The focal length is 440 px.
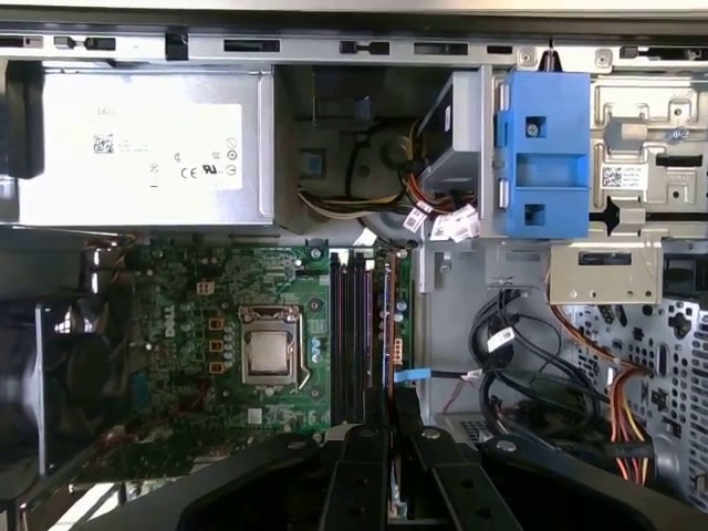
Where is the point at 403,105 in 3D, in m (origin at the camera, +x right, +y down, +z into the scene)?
(0.035, -0.119, 0.316)

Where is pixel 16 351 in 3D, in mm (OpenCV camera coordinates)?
(-177, 42, 226)

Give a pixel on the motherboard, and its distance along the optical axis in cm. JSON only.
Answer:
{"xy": [189, 333], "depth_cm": 36.6}

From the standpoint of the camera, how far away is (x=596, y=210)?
8.88 inches

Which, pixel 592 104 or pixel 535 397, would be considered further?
pixel 535 397

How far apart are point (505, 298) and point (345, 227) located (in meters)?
0.15

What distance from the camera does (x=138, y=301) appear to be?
1.195 ft

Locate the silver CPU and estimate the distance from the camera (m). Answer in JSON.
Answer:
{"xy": [268, 352], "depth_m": 0.363}

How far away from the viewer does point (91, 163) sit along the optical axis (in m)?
0.22

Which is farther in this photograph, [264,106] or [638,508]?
[264,106]

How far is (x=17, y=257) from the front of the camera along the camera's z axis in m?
0.23

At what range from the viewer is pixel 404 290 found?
0.37 meters

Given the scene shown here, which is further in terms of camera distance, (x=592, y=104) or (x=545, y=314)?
(x=545, y=314)

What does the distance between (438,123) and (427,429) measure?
0.632 feet

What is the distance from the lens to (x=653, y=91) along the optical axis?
8.83 inches

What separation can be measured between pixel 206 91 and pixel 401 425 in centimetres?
18.5

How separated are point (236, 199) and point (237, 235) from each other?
15.2 centimetres

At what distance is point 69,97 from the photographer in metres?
0.22

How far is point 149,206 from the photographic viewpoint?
221 millimetres
